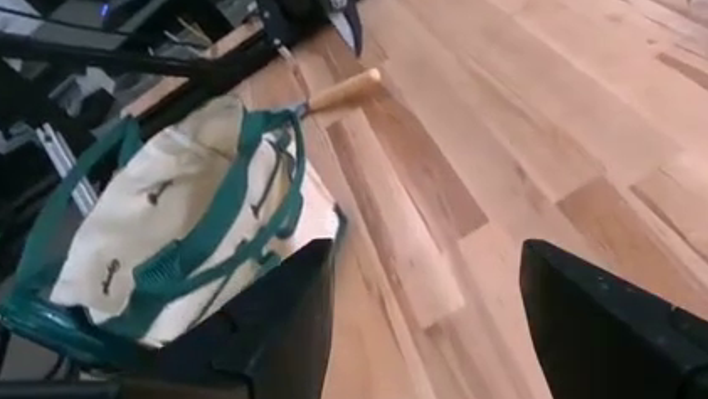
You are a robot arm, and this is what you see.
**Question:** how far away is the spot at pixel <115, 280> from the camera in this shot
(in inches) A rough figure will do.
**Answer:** 16 inches

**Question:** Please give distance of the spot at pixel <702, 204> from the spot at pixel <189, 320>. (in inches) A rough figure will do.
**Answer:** 12 inches

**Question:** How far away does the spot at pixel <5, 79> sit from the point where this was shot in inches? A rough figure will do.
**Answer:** 27 inches

